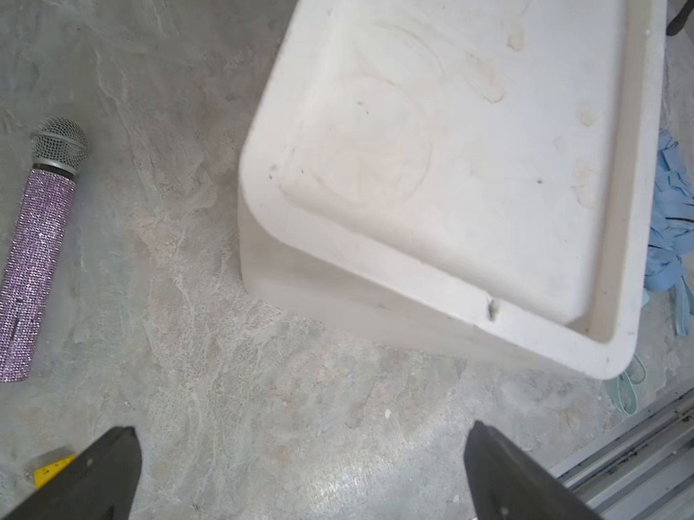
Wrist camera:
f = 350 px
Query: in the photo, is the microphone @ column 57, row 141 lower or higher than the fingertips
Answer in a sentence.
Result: The microphone @ column 57, row 141 is higher in the photo.
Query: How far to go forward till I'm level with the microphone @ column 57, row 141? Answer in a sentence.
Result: Projected onto the approach axis, the distance from the fingertips to the microphone @ column 57, row 141 comes to 0.274 meters.
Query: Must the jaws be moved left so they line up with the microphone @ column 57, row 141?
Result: yes
